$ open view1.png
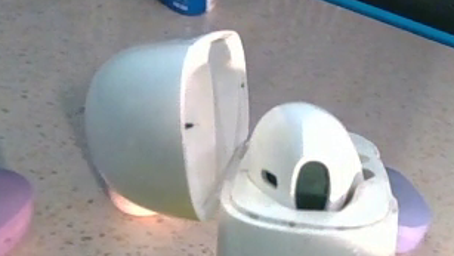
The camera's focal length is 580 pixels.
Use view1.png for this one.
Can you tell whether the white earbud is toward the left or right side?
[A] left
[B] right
B

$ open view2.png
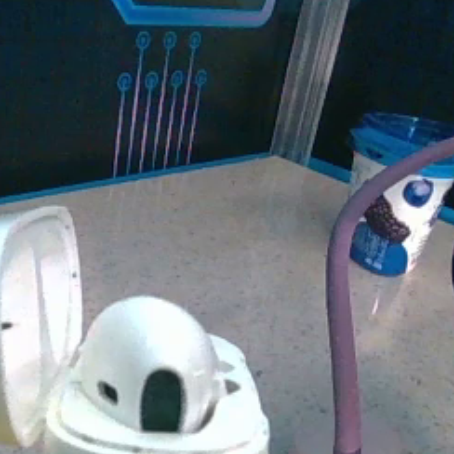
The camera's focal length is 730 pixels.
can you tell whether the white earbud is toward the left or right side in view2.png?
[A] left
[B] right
A

